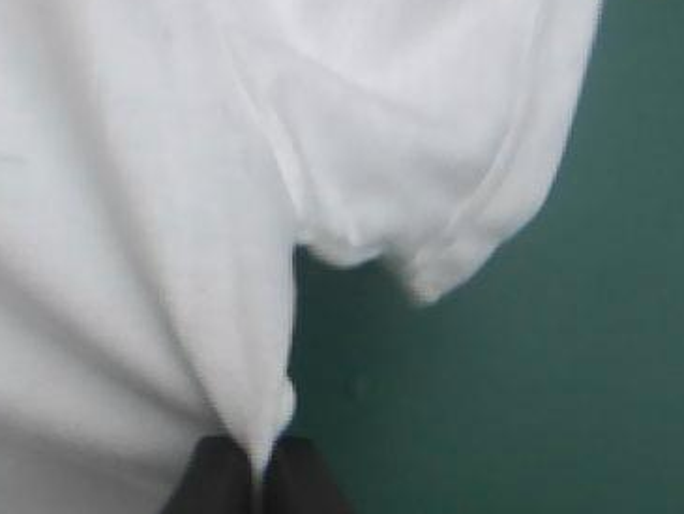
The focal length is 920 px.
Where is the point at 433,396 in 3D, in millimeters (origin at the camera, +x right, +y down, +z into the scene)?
(24, 37, 247)

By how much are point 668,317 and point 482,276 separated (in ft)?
0.161

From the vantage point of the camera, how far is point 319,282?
24.2cm

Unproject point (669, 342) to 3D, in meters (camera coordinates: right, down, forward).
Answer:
(0.084, 0.022, 0.252)

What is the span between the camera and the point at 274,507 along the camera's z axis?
0.099m

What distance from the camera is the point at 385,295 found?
243 mm

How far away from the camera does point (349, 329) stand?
0.243 metres

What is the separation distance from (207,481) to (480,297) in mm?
153

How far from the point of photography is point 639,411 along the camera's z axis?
253mm

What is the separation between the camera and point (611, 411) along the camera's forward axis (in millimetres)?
252

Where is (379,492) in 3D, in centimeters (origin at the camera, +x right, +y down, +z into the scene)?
(1.0, 6.2, 24.8)

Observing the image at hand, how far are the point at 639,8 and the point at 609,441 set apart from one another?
0.111 meters

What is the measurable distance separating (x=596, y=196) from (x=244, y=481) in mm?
167

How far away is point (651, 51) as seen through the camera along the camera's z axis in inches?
9.60

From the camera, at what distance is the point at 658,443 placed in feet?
0.834

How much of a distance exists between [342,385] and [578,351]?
0.203ft

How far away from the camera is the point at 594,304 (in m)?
0.249

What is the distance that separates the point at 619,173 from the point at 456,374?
2.59 inches
